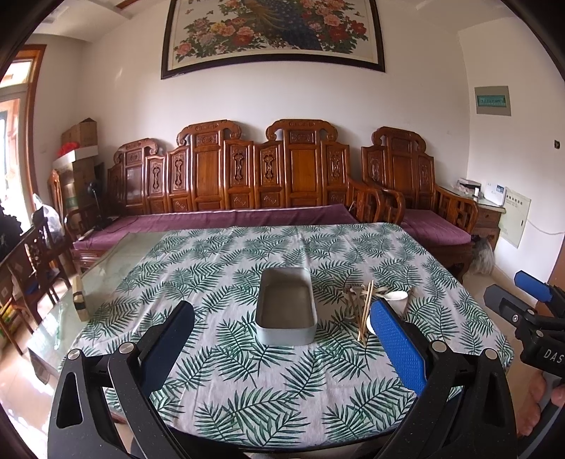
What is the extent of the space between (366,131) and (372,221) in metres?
0.814

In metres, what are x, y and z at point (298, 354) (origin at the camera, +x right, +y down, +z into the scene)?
(0.031, 0.218, 0.375)

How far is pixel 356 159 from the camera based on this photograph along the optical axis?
59.19 inches

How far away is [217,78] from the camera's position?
1.247 m

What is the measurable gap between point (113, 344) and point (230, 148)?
142.2 cm

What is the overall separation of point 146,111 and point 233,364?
6.303ft

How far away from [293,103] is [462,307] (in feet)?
5.102

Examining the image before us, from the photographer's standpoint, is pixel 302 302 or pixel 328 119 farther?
pixel 328 119

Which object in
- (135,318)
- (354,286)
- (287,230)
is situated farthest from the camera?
(287,230)

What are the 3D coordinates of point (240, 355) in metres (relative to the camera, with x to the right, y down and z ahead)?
(-0.080, 0.221, 0.372)

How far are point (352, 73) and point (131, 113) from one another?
1841 millimetres

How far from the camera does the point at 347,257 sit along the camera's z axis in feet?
2.265

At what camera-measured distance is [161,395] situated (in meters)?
0.265

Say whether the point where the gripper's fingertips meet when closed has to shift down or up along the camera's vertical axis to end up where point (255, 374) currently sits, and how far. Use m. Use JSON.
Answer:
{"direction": "down", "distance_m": 0.205}

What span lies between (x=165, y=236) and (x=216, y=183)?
0.741 m

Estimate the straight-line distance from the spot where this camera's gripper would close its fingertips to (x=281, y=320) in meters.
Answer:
0.357

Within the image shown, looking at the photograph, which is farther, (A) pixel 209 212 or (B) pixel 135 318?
(A) pixel 209 212

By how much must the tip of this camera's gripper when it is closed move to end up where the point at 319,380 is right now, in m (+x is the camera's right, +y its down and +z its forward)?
(0.066, 0.210, 0.188)

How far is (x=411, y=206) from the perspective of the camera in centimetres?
151.1

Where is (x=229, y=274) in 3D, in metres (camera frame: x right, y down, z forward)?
(-0.154, 0.099, 0.621)

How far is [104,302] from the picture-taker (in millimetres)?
462

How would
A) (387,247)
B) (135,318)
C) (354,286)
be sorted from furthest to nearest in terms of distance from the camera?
(387,247), (354,286), (135,318)

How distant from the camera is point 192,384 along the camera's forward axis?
302mm

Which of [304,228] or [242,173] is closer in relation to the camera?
[304,228]

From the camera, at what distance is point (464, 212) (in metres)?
1.119

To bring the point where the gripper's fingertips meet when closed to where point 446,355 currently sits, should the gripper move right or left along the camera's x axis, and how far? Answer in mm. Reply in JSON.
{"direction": "right", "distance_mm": 64}

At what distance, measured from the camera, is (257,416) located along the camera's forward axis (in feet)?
0.844
